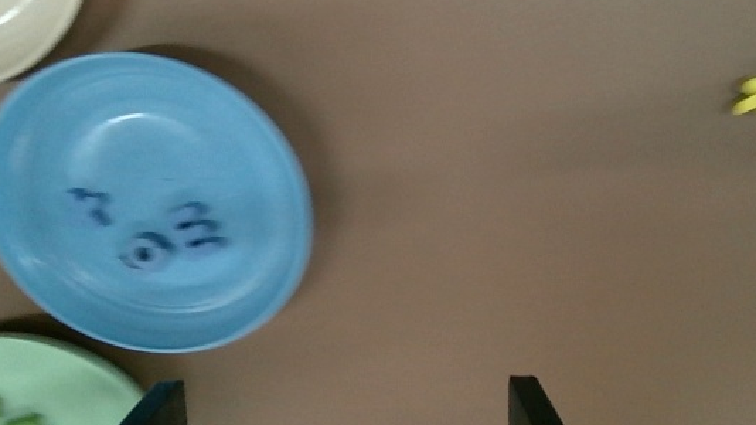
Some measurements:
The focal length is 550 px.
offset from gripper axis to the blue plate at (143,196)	left by 0.141 metres and up by 0.033 metres
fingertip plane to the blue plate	0.192 metres
